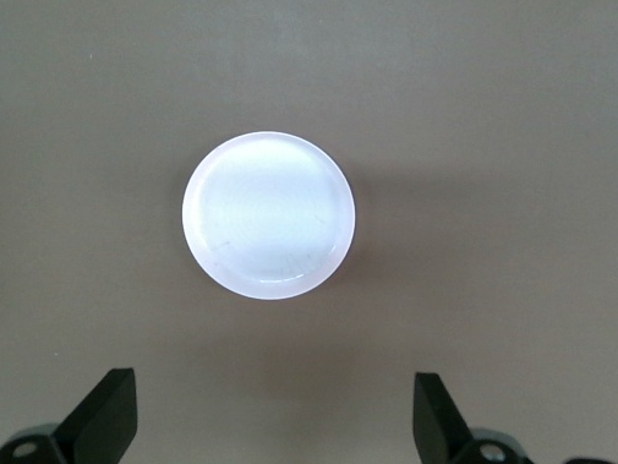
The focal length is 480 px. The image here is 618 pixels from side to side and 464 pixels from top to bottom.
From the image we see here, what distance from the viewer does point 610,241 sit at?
0.526m

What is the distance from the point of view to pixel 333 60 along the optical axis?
1.568ft

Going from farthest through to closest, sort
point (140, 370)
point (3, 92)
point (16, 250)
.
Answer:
point (140, 370) → point (16, 250) → point (3, 92)

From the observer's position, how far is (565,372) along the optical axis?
568 mm

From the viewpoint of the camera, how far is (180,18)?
0.469 metres

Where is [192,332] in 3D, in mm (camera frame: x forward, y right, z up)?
(560, -136, -117)

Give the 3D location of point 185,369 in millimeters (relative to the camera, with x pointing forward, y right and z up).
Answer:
(573, -148, -163)

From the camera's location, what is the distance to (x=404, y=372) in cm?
57.0

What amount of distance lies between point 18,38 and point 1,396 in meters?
0.421

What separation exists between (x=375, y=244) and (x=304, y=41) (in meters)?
0.229

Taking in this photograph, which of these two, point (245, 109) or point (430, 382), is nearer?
point (430, 382)

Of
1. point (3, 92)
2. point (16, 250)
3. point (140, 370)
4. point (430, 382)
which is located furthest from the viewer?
point (140, 370)

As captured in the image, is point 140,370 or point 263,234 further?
point 140,370

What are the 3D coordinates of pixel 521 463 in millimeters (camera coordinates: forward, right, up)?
(104, 46, -50)

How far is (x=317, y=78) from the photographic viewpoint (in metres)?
0.483

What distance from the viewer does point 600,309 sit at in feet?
1.793

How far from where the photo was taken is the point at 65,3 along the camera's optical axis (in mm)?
465

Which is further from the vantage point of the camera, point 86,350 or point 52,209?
point 86,350

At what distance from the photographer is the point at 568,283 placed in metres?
0.539

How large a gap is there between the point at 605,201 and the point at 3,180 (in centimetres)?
66.1

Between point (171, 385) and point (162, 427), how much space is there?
0.062 metres

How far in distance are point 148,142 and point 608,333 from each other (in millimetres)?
567

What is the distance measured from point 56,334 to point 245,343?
0.733 feet
